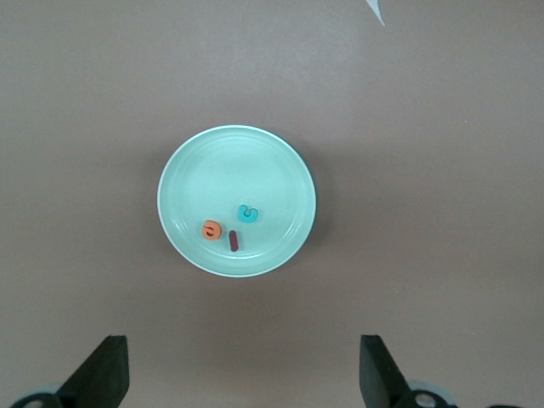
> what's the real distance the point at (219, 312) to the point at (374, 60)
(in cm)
around 39.0 centimetres
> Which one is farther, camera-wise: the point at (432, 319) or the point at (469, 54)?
the point at (432, 319)
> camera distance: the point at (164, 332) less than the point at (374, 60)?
no
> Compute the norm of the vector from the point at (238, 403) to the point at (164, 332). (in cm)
around 15.7 centimetres
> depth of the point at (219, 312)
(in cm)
around 55.5 centimetres
